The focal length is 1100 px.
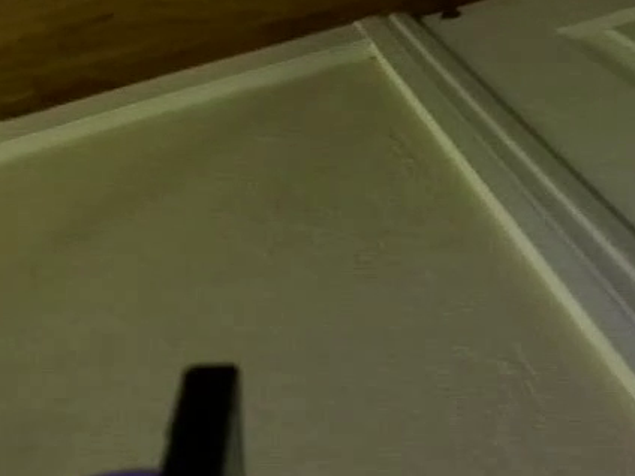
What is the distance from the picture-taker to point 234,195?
95.7cm

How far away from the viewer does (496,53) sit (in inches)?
44.20

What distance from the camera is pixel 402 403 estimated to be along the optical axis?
0.60 metres

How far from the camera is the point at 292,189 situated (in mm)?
938

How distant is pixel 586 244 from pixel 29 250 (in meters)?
0.49

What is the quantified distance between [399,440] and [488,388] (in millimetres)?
62

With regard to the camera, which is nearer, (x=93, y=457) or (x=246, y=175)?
(x=93, y=457)

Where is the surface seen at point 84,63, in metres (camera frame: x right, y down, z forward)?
(-0.270, -0.201, 1.296)

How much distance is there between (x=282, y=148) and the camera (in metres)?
1.04

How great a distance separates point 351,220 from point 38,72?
1.938 feet

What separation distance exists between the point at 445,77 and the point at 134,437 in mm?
566

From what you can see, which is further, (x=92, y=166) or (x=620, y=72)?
(x=92, y=166)

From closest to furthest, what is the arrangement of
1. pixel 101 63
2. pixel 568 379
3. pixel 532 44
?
pixel 568 379
pixel 532 44
pixel 101 63

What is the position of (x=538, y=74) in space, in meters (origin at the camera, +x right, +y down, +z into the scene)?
(0.206, -0.152, 1.034)

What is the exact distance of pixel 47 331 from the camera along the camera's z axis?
80.2cm

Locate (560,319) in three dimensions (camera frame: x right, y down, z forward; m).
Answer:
(0.144, 0.049, 0.646)

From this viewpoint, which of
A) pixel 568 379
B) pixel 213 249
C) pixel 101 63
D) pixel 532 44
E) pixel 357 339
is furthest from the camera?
pixel 101 63

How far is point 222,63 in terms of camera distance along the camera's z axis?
130.0cm

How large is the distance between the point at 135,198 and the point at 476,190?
1.095 feet

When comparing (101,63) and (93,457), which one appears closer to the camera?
(93,457)

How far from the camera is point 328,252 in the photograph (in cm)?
80.9

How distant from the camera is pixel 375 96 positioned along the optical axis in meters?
1.11

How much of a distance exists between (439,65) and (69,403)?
22.38 inches
